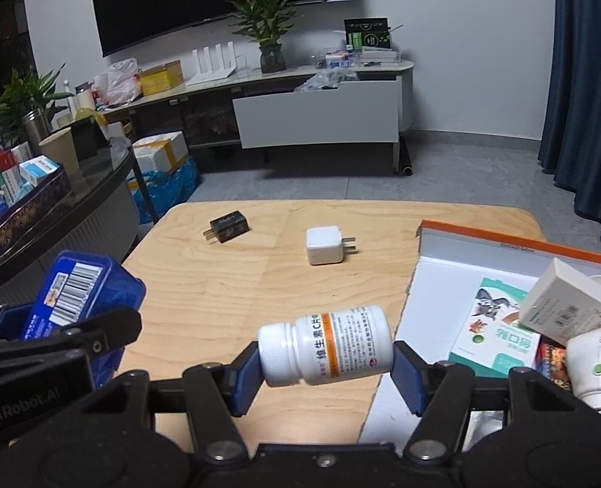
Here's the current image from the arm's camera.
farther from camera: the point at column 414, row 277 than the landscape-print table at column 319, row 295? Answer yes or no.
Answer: no landscape-print table in view
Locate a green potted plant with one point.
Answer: column 267, row 38
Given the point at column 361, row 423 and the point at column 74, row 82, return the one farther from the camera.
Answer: point at column 74, row 82
